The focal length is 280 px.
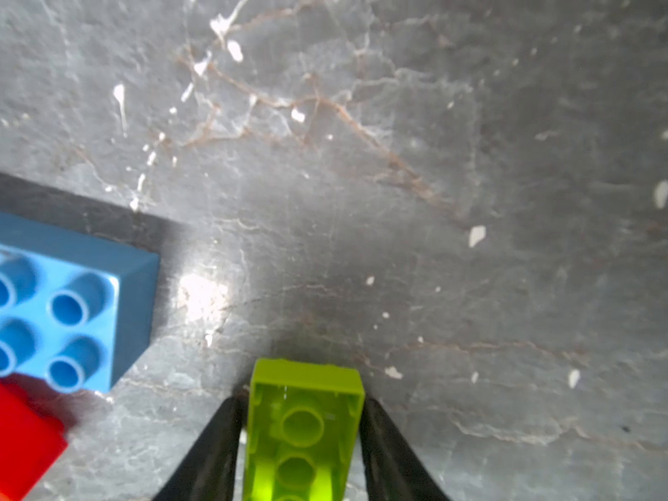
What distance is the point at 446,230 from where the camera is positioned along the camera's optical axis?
0.280 feet

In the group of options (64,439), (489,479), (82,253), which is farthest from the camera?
(489,479)

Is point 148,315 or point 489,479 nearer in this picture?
point 148,315

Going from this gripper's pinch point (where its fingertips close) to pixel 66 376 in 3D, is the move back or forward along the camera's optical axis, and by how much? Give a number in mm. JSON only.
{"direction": "back", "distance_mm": 32}

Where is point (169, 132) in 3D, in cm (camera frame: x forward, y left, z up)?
(7.0, 4.4, 3.0)

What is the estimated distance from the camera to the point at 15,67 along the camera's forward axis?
0.062 m

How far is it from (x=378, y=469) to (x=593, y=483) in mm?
92

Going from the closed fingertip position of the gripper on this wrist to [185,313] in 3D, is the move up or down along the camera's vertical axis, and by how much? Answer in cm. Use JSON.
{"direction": "up", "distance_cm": 3.2}

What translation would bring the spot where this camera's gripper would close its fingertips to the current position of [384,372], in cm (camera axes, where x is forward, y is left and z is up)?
(0.1, -2.9, 1.3)

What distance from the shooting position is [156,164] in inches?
2.83

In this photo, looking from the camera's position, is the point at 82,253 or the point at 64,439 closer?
the point at 82,253

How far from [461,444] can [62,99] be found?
159 mm

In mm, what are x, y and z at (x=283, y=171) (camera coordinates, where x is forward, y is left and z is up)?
(76, 15, 20)

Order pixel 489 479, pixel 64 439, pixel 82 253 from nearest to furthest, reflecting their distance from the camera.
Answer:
pixel 82 253
pixel 64 439
pixel 489 479

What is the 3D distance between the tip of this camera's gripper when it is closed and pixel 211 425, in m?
0.029

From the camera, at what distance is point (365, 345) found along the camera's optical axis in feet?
0.301

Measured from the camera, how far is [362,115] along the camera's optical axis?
7.5 centimetres

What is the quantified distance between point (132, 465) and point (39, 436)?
3.2cm

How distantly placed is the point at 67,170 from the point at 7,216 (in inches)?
0.81

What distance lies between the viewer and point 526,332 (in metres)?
0.096

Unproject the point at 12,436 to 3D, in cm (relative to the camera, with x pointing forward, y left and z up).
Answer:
(7.2, 9.6, -5.2)

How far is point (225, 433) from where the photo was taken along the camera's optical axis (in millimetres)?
73

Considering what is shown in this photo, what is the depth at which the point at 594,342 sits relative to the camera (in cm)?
9.9

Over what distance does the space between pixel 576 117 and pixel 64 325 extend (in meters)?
0.135

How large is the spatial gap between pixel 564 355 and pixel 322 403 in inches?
3.13

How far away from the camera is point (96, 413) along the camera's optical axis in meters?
0.089

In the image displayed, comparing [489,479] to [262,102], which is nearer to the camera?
[262,102]
